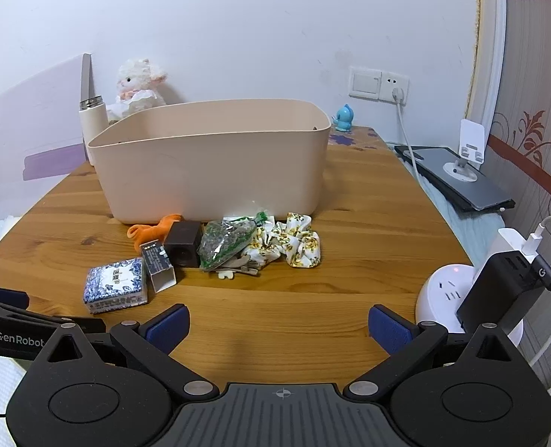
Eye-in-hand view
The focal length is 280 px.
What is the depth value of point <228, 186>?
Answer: It's roughly 29.4 centimetres from the lens.
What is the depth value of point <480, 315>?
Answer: It's roughly 14.8 centimetres from the lens.
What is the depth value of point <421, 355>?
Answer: It's roughly 6.6 centimetres from the lens.
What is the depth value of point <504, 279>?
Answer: It's roughly 12.8 centimetres from the lens.
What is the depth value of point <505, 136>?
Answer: It's roughly 57.2 centimetres from the lens.
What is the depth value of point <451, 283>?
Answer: It's roughly 21.1 centimetres from the lens.
